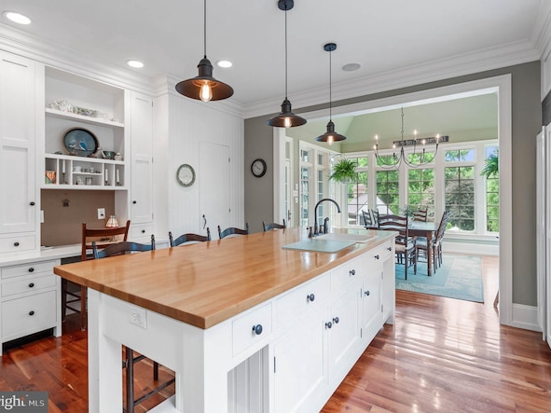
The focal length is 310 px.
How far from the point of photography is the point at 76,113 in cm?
336

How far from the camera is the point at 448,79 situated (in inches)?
135

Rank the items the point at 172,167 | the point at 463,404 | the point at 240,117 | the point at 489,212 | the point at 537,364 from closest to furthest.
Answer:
the point at 463,404
the point at 537,364
the point at 172,167
the point at 240,117
the point at 489,212

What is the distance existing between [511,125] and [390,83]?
4.49 ft

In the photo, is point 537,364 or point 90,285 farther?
point 537,364

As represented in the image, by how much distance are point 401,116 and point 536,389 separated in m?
6.16

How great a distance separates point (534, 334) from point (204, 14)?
13.2 feet

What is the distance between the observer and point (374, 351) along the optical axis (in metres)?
2.49

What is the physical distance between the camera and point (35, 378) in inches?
87.0

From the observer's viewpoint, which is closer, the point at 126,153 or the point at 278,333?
the point at 278,333

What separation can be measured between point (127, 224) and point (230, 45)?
6.93 feet

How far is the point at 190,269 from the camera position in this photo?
1561 millimetres

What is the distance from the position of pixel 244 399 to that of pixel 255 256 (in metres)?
0.74

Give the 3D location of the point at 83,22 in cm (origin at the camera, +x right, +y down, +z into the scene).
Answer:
(-165, -158, 269)

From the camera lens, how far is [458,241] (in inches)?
267

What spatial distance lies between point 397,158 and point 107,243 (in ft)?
21.2

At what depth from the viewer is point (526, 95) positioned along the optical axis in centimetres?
298

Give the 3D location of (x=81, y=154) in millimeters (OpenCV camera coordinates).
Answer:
(-2169, -584, 3500)

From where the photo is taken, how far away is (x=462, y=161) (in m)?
6.75

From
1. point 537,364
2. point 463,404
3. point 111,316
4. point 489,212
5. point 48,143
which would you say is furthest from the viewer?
point 489,212

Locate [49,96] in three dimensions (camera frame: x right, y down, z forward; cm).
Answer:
(-240, -117, 333)

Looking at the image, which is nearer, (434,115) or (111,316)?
(111,316)

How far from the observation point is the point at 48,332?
293cm
